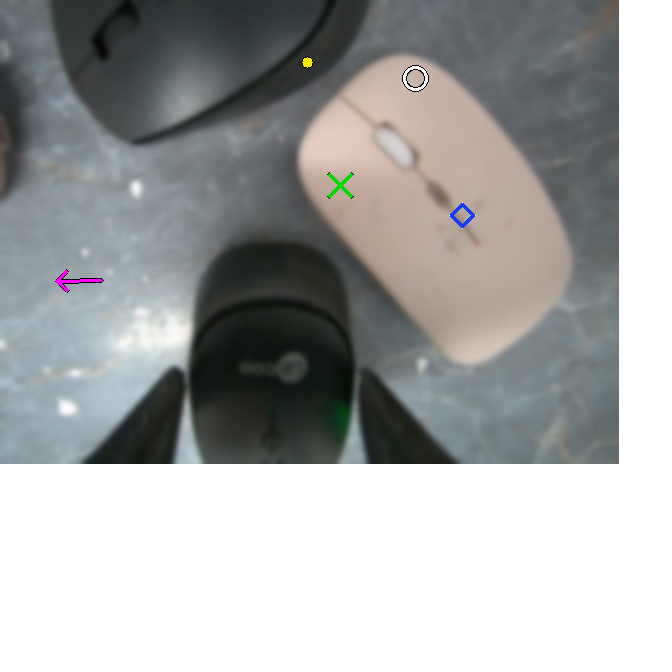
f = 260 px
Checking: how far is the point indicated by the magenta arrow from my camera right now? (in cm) roughly 9.2 cm
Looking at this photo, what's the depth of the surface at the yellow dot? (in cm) roughly 7.5 cm
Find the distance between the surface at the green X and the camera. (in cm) roughly 8.6 cm
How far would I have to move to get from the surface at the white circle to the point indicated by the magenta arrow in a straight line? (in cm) roughly 14.8 cm
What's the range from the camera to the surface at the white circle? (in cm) roughly 8.6 cm
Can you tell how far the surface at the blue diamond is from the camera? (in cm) roughly 8.6 cm
